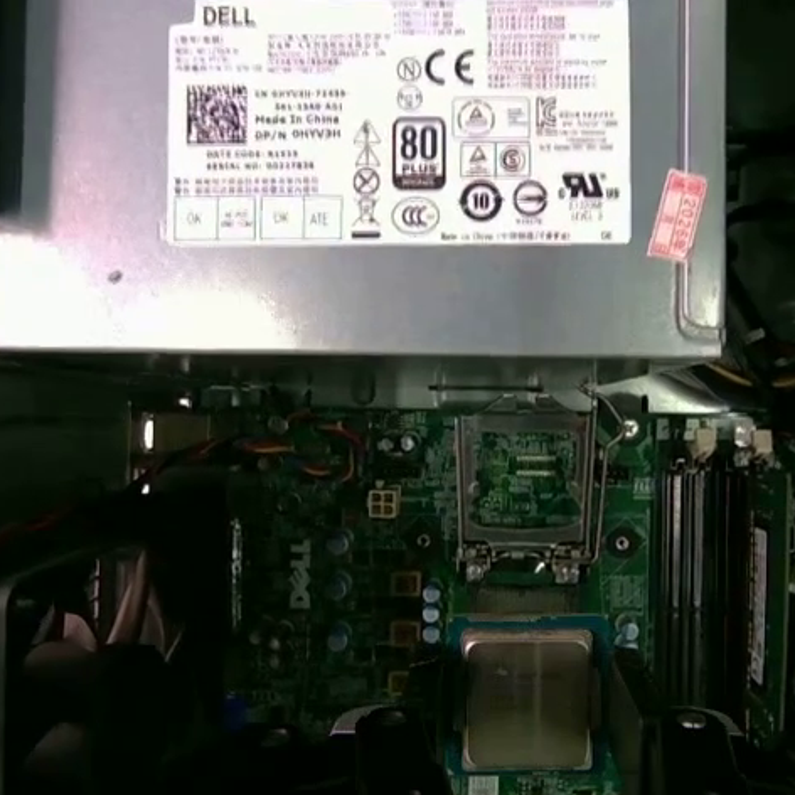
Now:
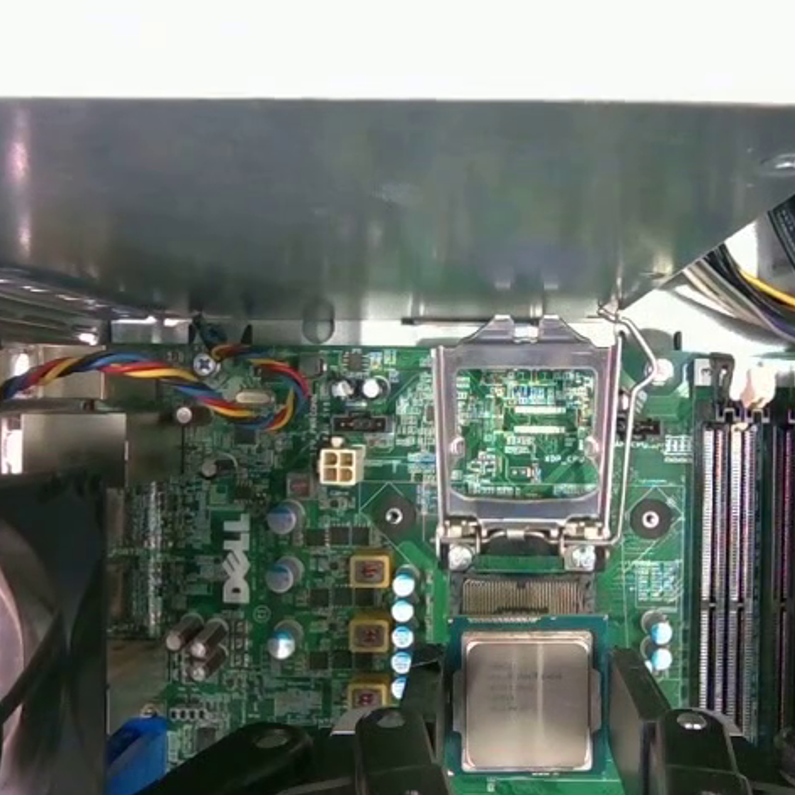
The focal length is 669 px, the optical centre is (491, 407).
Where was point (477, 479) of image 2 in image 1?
[488, 512]
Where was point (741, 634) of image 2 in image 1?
[692, 632]
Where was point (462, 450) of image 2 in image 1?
[477, 491]
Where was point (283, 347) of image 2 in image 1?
[337, 409]
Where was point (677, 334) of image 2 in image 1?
[644, 396]
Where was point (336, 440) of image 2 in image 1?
[378, 482]
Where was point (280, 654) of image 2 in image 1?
[335, 648]
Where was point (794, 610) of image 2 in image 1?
[731, 613]
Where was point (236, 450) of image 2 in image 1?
[300, 489]
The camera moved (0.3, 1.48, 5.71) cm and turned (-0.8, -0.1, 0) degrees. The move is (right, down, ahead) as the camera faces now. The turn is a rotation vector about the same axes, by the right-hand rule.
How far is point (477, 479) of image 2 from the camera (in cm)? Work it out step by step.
Match in image 1: (488, 512)
Lens distortion: small
With the camera's turn undone = (488, 512) rotated by (0.8, 0.1, 0) degrees = (489, 502)
Disparity in y = 502 - 479 = 23 px
Pixels from centre = 502 - 407 = 95 px
Depth = (focal length * move down - pixels from centre * move ahead) / disparity = (669 * 1.48 - 95 * 5.71) / 23 = (990.12 - 542.45) / 23 = 447.67 / 23 = 19.5 cm
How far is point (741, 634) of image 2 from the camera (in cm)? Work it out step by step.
Match in image 1: (692, 632)
Lens distortion: small
With the camera's turn undone = (692, 632) rotated by (0.8, 0.1, 0) degrees = (692, 622)
Disparity in x = 692 - 741 = -49 px
Pixels from centre = 692 - 491 = 201 px
Depth = (focal length * move right - pixels from centre * move ahead) / disparity = (669 * 0.3 - 201 * 5.71) / (-49) = (200.7 - 1147.71) / (-49) = -947.01 / (-49) = 19.3 cm
